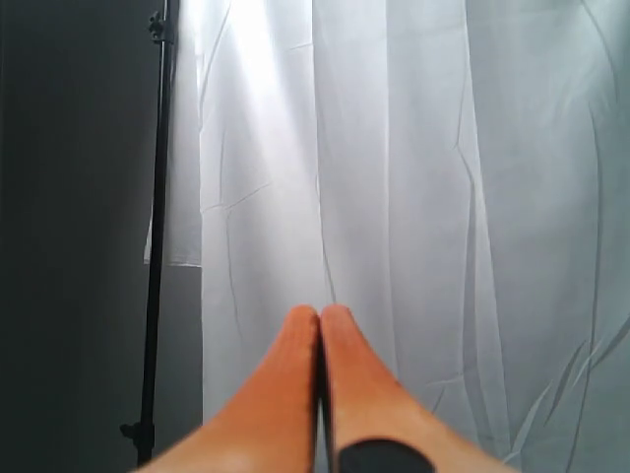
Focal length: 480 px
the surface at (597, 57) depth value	69 cm
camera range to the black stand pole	77 cm
